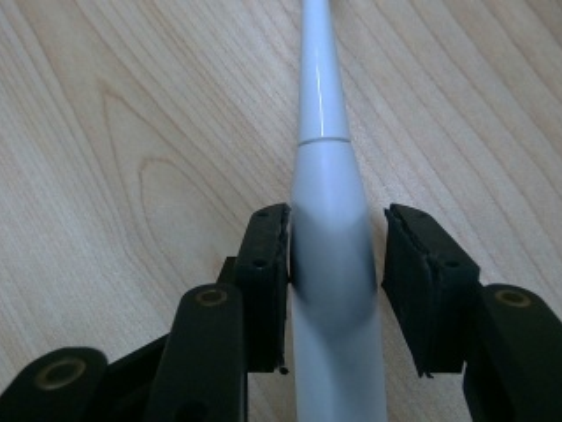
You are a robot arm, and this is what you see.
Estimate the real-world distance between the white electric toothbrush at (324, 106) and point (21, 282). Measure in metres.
Best guess: 0.116 metres.
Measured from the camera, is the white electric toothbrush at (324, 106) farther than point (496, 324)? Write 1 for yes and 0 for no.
1
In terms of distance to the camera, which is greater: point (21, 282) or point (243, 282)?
Point (21, 282), I'd say.
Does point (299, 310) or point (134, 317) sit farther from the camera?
point (134, 317)
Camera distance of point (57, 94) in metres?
It's roughly 0.136 metres from the lens.
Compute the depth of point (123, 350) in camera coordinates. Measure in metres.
Roughly 0.128 metres from the viewpoint.
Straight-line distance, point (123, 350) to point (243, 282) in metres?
Around 0.078 metres.
